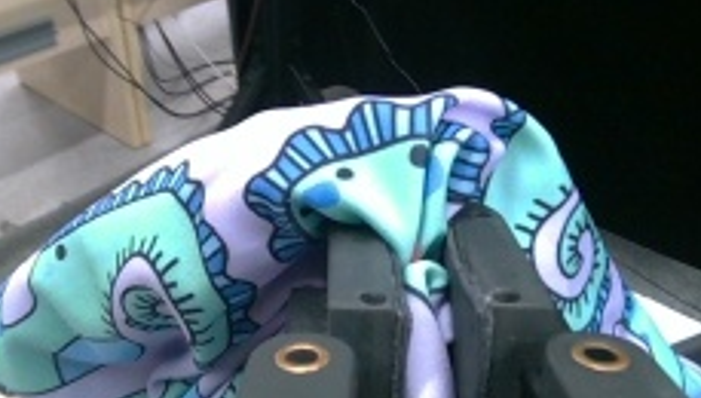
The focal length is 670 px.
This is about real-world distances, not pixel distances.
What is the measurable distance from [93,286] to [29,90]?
82.88 inches

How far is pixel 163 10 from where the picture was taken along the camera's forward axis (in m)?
1.609

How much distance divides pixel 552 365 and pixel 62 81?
198.4 cm

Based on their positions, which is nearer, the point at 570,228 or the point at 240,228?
the point at 240,228

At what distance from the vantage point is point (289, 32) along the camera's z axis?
146.3 centimetres

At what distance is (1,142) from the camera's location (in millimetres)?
1760

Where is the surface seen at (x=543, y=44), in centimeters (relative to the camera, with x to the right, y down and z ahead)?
(31.0, -24.8, 107.8)

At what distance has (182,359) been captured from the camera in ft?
0.428

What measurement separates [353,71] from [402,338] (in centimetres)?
134.0

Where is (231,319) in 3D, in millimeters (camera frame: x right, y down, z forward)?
(-20, 21, 113)

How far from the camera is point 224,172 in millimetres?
105

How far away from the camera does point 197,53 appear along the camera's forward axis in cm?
191.4

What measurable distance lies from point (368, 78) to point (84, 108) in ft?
2.988

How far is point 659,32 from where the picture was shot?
96.3 cm

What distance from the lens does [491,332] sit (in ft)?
0.249

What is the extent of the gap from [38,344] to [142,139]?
1713 millimetres

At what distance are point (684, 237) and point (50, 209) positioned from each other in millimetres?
1331

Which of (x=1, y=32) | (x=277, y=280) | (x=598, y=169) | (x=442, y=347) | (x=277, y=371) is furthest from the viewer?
(x=1, y=32)

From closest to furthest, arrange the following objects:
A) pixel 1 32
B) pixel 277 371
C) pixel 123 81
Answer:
1. pixel 277 371
2. pixel 1 32
3. pixel 123 81

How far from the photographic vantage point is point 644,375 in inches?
2.62

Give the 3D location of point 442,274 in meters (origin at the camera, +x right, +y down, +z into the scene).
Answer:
(0.013, 0.011, 0.094)

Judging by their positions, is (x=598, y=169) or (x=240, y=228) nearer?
(x=240, y=228)

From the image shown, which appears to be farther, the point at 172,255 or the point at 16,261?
the point at 16,261
